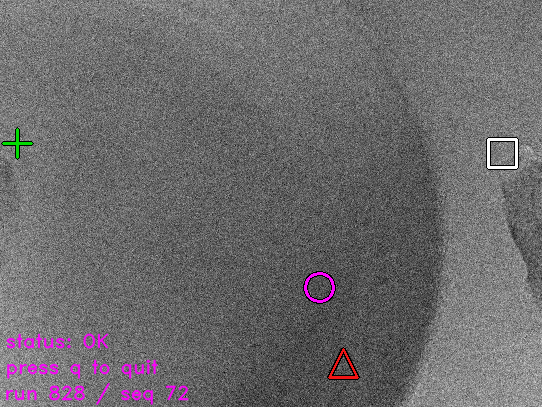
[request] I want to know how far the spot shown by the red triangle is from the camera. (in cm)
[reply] About 18.6cm from the camera.
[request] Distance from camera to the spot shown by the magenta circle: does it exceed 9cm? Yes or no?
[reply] Yes
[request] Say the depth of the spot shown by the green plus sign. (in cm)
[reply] 20.8cm.
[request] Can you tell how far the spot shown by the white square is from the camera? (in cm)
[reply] Roughly 22.8cm.
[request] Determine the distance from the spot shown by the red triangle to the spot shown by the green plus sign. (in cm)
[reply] Looks like 11.6cm.
